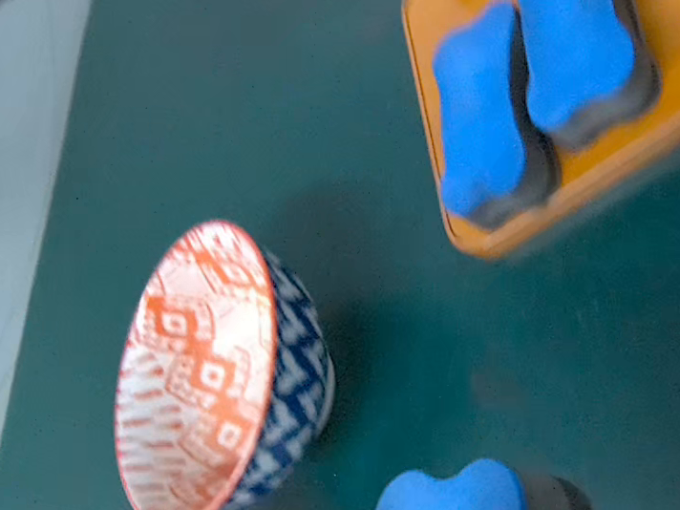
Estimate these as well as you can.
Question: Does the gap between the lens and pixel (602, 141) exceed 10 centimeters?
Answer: yes

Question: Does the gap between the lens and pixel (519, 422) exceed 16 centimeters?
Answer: yes

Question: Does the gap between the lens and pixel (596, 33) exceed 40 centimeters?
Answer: no

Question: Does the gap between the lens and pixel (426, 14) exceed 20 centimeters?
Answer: yes

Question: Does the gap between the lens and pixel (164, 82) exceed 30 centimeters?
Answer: yes

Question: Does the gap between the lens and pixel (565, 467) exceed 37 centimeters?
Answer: no

